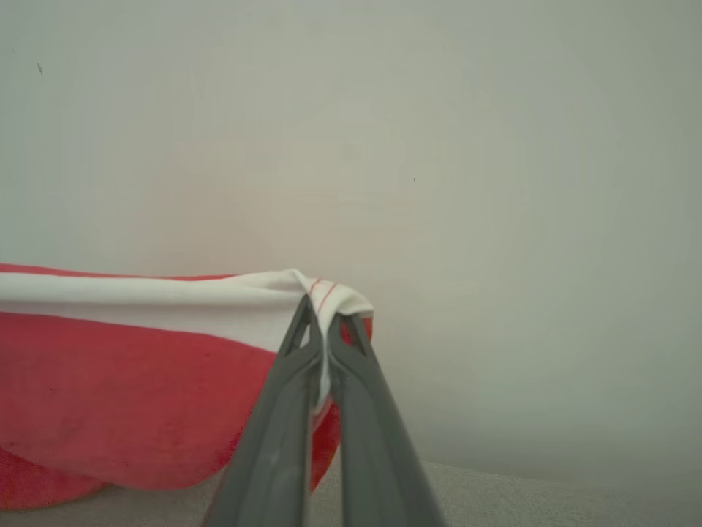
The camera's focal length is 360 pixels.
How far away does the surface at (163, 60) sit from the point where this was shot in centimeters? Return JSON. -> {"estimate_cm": 31.1}
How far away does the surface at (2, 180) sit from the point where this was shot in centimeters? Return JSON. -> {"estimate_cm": 37.9}
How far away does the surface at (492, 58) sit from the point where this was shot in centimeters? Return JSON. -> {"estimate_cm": 27.6}
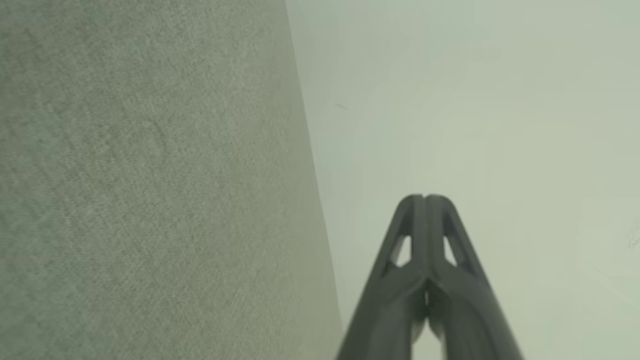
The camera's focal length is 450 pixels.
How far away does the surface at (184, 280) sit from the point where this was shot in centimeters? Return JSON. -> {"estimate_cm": 23.3}
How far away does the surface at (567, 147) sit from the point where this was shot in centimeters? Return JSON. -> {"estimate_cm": 52.2}
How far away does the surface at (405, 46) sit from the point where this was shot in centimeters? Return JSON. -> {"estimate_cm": 54.8}
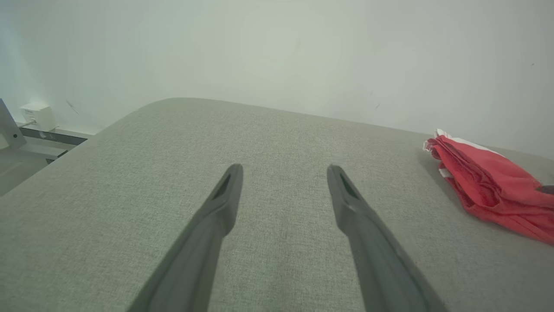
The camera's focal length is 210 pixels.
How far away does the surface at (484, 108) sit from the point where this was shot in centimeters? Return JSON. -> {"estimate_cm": 61.0}
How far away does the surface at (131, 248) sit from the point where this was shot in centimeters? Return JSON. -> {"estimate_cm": 18.6}
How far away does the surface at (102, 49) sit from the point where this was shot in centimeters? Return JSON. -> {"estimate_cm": 60.6}
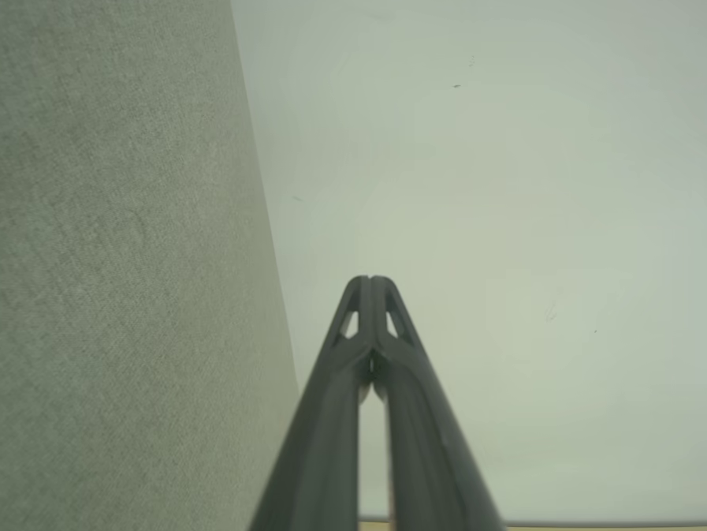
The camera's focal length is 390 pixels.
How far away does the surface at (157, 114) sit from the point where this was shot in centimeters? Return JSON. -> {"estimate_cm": 21.3}
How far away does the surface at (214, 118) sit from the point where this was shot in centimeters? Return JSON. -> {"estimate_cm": 29.3}
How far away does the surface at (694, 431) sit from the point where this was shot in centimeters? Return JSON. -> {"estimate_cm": 69.2}
